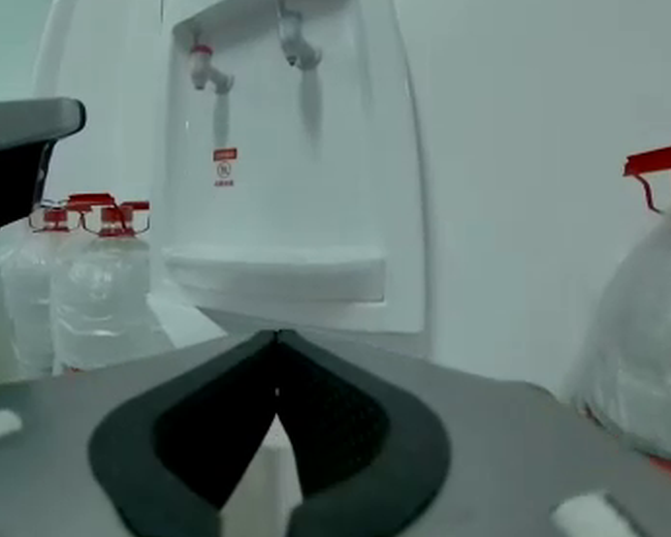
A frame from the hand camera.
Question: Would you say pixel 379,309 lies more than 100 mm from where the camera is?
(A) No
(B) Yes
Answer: B

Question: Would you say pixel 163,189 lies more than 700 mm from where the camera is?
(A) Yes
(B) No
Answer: B

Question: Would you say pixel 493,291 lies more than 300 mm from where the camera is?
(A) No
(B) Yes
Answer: B

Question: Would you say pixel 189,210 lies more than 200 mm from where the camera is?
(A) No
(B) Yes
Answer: B

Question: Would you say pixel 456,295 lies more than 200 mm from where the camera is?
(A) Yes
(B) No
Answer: A

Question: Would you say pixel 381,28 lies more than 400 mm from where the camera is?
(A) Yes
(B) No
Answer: B

